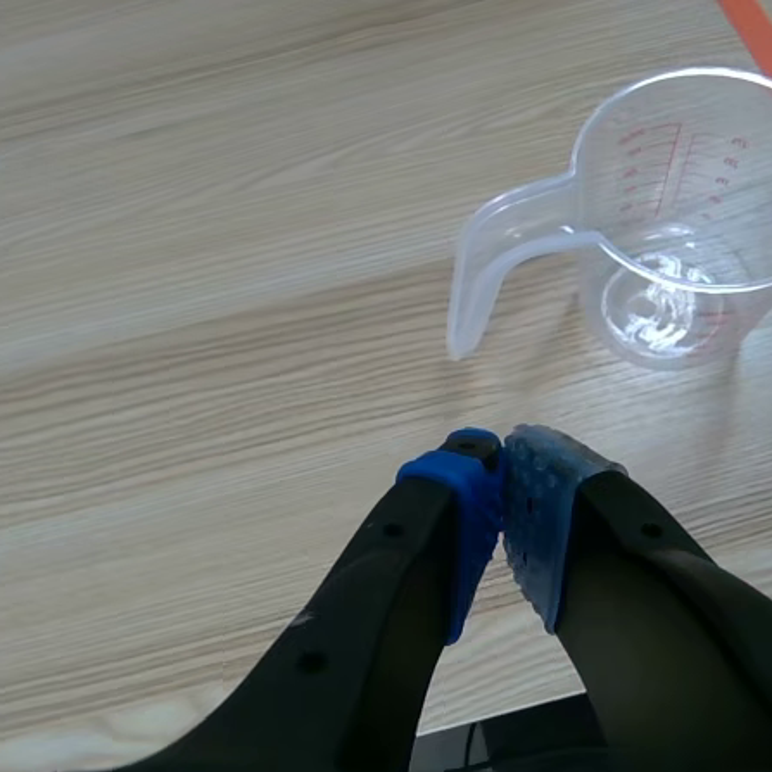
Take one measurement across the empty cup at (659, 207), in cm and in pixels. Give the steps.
Physical size ≈ 11.5 cm
Endpoints: (651, 366), (666, 73)
Size in pixels = sqrt((666 - 651)^2 + (366 - 73)^2) = 293 px
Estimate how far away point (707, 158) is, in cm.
26.7
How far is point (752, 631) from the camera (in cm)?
6.4
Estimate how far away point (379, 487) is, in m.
0.285
